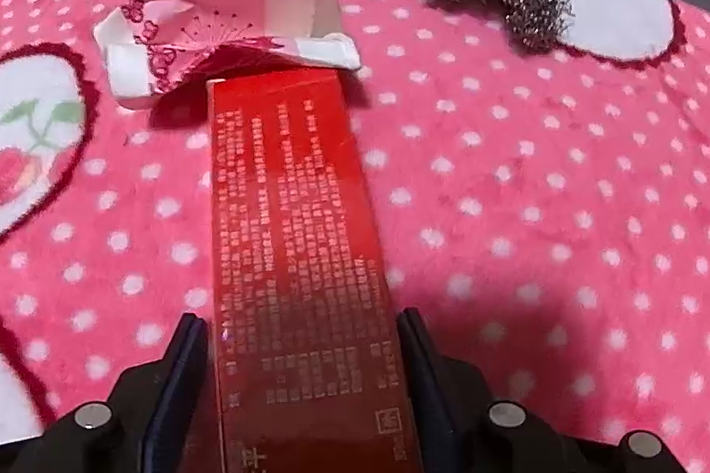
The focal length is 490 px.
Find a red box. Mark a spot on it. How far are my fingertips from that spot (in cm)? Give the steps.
Where the fingertips would meet: at (302, 330), depth ≈ 12.9 cm
Red box: at (321, 456), depth ≈ 8.7 cm
Ahead = object depth − fingertip depth = 8.7 − 12.9 = -4.2 cm
Right of the fingertips ≈ 0.3 cm
Down from the fingertips ≈ 1.5 cm
Total distance = √(ahead² + right² + down²) = √((-4.2)² + 0.3² + 1.5²) = 4.5 cm
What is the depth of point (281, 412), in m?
0.093
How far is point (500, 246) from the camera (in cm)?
13.9
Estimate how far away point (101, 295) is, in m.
0.136
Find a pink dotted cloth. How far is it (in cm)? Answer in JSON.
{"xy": [594, 230], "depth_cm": 13.9}
